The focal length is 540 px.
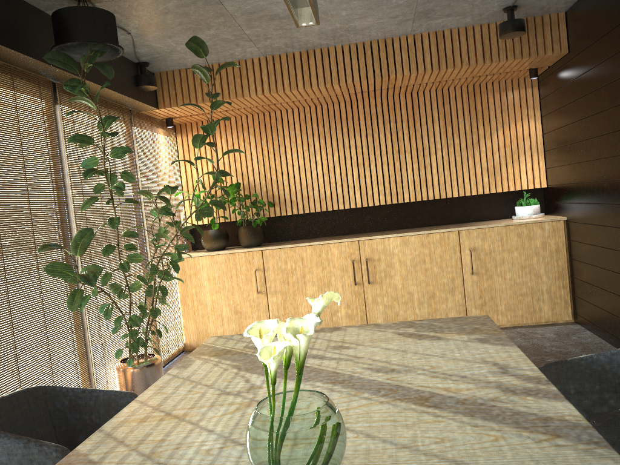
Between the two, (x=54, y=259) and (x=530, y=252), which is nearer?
(x=54, y=259)

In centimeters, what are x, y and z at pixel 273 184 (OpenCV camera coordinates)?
(-50, -65, 739)

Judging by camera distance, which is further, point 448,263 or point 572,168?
point 448,263

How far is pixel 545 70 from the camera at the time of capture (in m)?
6.57

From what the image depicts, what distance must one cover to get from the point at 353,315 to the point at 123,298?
2.88 m

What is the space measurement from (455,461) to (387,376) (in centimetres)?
82

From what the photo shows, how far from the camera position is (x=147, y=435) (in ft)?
6.74

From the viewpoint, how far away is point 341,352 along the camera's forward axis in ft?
9.48

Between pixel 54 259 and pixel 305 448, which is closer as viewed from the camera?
pixel 305 448

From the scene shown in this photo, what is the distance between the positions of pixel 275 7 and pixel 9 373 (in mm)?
3609

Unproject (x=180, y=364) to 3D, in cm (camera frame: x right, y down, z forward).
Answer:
(-72, 74, 300)

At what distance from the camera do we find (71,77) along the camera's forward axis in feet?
15.3

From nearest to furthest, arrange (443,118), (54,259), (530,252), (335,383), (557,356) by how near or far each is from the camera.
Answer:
(335,383)
(54,259)
(557,356)
(530,252)
(443,118)

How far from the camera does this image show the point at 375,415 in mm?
2006

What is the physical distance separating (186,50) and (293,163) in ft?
7.80

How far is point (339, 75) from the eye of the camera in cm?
607

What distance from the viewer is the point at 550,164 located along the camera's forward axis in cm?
676

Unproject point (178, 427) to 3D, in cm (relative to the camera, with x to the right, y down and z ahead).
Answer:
(-51, 76, 210)

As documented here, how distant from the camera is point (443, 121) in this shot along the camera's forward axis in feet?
23.2

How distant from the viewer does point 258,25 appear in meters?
5.11

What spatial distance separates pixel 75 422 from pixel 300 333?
2.00 m

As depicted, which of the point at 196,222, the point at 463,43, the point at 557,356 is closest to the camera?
the point at 557,356

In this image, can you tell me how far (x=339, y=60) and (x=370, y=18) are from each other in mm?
849
